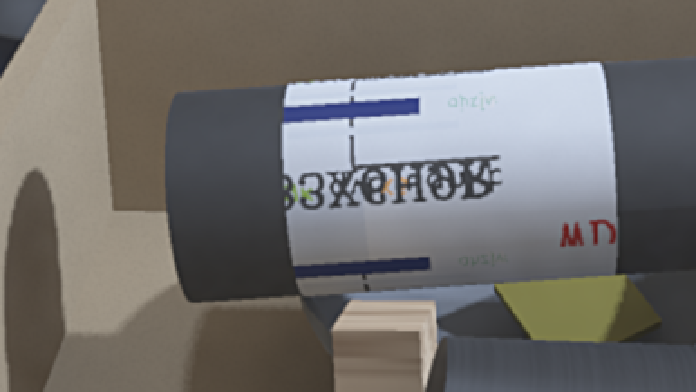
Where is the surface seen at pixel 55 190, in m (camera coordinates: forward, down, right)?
(0.608, -0.002, -0.112)

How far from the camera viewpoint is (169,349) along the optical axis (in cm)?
62.5

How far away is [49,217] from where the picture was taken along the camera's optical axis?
601 mm

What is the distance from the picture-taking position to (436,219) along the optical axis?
20.42 inches

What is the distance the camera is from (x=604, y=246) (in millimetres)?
522

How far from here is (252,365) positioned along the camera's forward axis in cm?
61.5

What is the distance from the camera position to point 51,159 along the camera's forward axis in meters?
0.601

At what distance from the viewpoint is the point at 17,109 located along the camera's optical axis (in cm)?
54.9

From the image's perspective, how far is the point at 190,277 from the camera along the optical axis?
0.536 meters

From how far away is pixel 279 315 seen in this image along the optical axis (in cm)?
64.5
